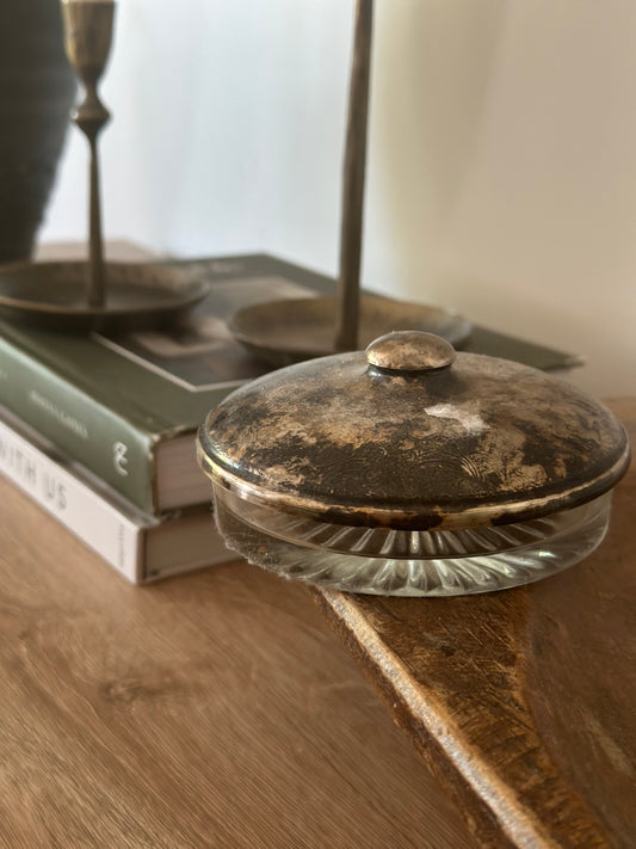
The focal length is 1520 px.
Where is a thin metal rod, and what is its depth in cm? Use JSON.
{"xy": [96, 235], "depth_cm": 81.5}
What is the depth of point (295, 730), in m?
0.580
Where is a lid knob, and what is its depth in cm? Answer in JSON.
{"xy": [411, 352], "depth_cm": 52.1}
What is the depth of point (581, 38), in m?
0.744
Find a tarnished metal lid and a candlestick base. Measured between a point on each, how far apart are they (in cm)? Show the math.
Tarnished metal lid: pixel (413, 440), depth ≈ 48.9 cm
Candlestick base: pixel (318, 326), depth ≈ 79.2 cm
Offset in the image plane ≈ 6.4 cm
Depth offset = 79.2 − 48.9 = 30.3 cm
Distance = √(offset in the image plane² + depth offset²) = √(6.4² + 30.3²) = 31.0 cm
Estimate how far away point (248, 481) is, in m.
0.496
